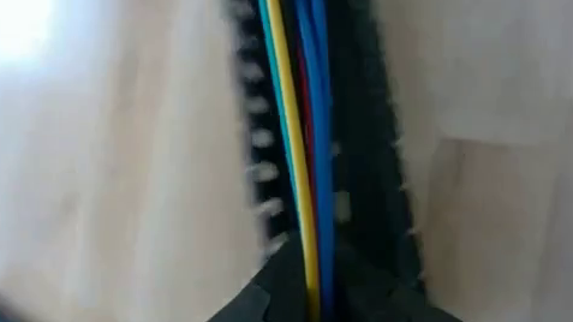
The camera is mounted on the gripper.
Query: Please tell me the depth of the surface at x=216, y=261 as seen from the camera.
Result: I'd estimate 18.2 centimetres.
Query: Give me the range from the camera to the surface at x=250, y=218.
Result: About 17.9 centimetres.
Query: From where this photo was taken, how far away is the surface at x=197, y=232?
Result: It's roughly 18.6 centimetres from the lens.
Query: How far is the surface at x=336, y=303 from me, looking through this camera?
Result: It's roughly 7.7 centimetres from the lens.
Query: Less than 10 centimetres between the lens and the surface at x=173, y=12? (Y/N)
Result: N
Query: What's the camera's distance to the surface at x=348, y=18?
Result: I'd estimate 15.2 centimetres.
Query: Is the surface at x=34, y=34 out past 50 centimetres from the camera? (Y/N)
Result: N
